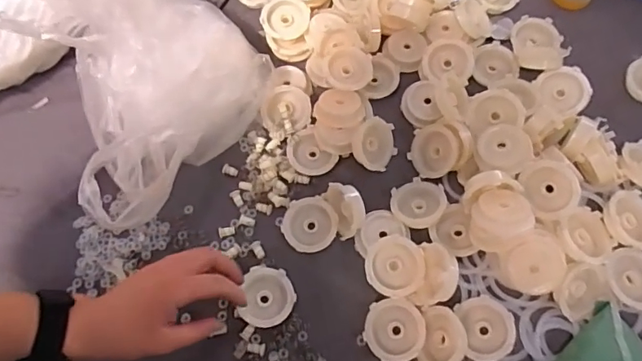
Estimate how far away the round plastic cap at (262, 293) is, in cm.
47.1
